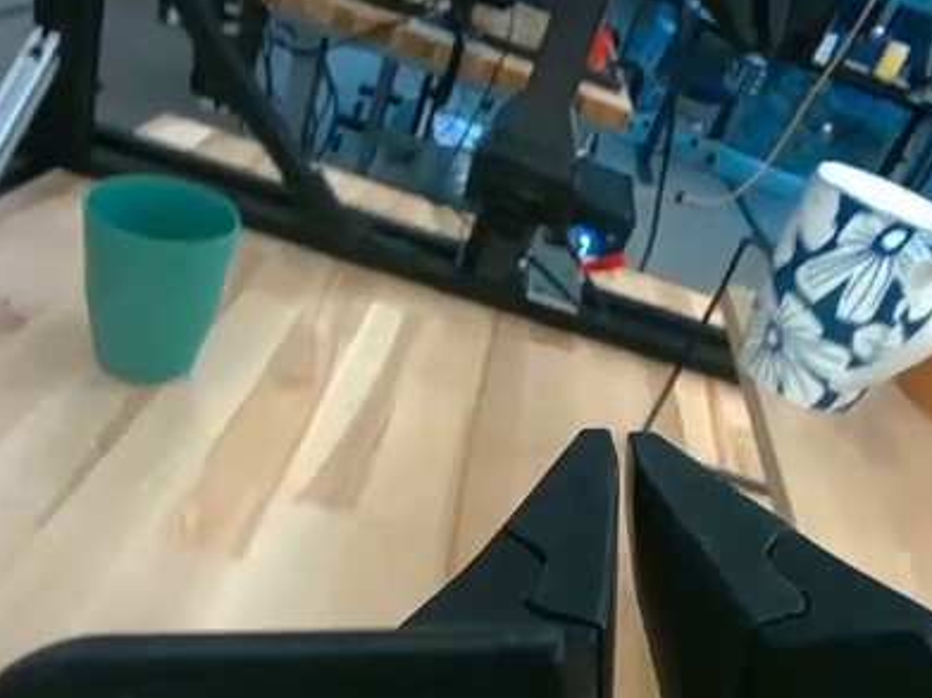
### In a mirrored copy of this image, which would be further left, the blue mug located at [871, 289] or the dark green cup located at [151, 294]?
The blue mug.

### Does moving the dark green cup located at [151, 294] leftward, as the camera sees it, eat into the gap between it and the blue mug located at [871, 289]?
No.

